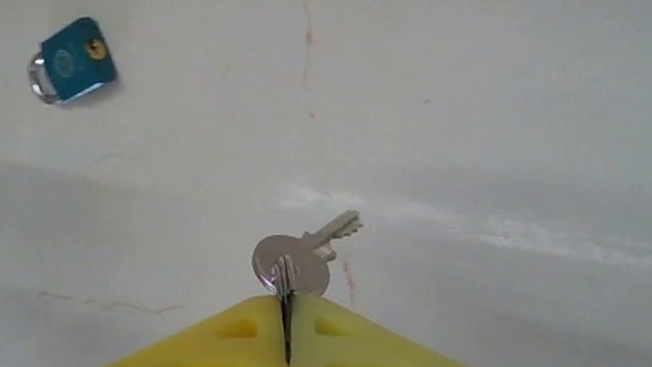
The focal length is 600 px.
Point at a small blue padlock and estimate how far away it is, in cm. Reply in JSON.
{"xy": [71, 66], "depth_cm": 21.4}
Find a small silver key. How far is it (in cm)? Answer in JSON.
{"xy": [295, 251], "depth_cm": 10.7}
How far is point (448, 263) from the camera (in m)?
0.170
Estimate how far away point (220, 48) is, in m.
0.191
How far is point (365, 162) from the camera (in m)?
0.175
